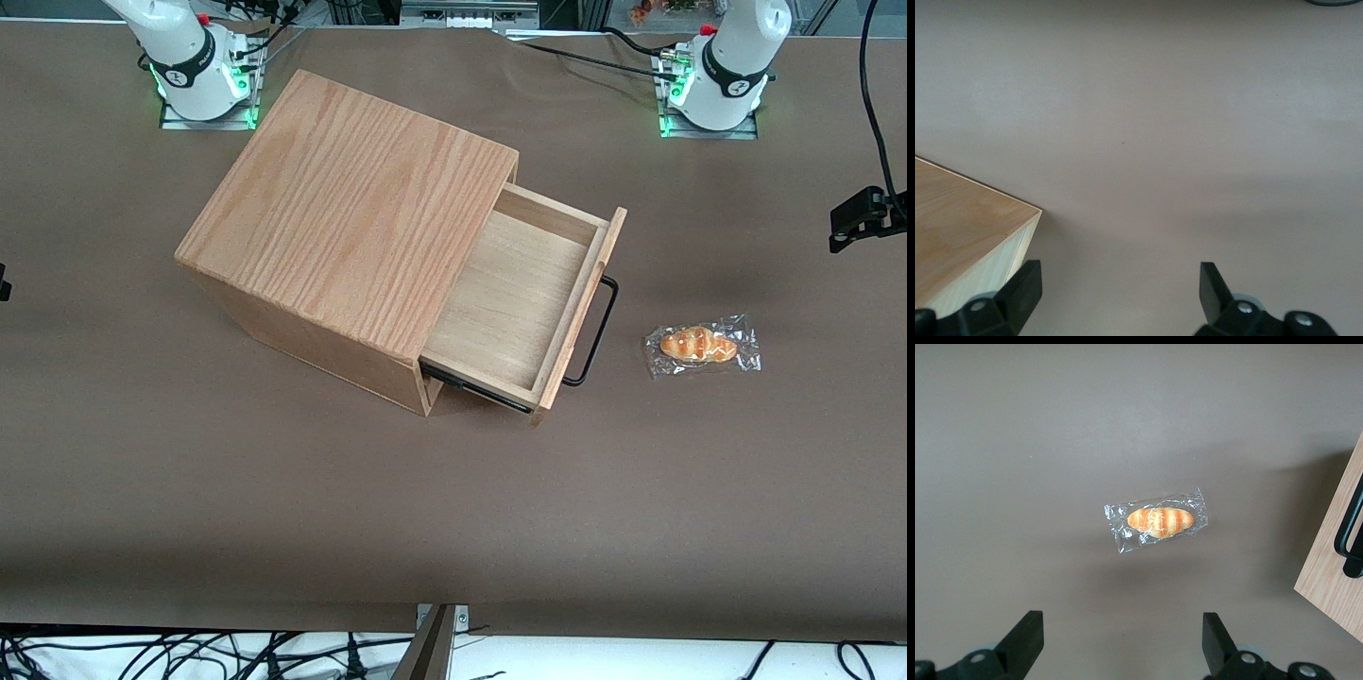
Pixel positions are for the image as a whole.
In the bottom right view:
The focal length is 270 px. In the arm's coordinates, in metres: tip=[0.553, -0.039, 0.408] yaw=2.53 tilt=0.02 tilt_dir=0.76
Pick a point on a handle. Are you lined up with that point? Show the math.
Handle: pixel (1341, 538)
Where the gripper would land: (1134, 507)
Gap right in the picture ≈ 0.260 m
Gap up in the picture ≈ -0.010 m
Picture right, in the arm's axes = (cos(yaw), sin(yaw)) = (cos(2.53), sin(2.53)) = (-0.819, 0.574)
Picture up, in the arm's axes = (-sin(yaw), cos(yaw)) = (-0.574, -0.819)
Move = gap right · picture right + gap up · picture up = 0.260 · (-0.819, 0.574) + (-0.010) · (-0.574, -0.819) = (-0.207, 0.157) m
Goal = tip + move = (0.553, -0.039) + (-0.207, 0.157) = (0.346, 0.118) m
Distance to move = √((-0.207)² + 0.157²) = 0.260 m
Lined up (within 0.02 m)? 0.260 ≥ 0.02, so no
